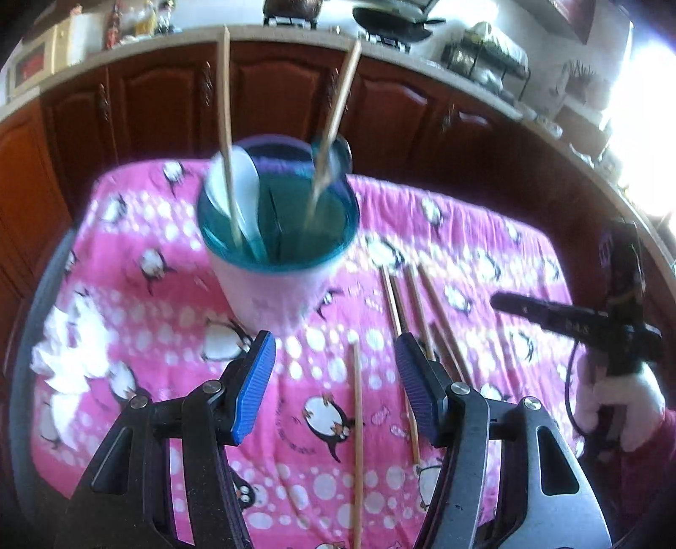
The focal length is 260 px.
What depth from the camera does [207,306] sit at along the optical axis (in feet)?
0.79

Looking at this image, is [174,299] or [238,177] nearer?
[238,177]

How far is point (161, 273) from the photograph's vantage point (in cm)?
24.4

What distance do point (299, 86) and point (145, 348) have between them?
0.81m

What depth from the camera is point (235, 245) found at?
0.645 feet

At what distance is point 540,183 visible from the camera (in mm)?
752

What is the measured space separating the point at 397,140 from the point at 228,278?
91.0cm

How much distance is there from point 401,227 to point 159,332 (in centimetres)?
33.1

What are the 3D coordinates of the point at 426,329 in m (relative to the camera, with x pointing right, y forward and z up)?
(0.104, 0.279, -0.060)

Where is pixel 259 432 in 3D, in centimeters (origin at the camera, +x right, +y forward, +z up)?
(-6.1, 17.9, -12.7)

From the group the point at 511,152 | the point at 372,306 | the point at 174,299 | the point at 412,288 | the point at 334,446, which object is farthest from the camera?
the point at 511,152

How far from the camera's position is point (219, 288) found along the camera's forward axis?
25.8cm

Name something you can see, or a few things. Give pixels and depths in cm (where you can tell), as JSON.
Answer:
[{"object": "crumpled white tissue", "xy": [72, 355]}, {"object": "white spoon", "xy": [243, 186], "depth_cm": 19.6}]

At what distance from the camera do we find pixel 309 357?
23.4 cm

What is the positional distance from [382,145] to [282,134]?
365mm

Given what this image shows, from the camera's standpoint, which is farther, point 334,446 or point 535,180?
point 535,180

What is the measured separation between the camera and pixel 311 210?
8.33 inches

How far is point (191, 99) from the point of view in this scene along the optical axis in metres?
0.59
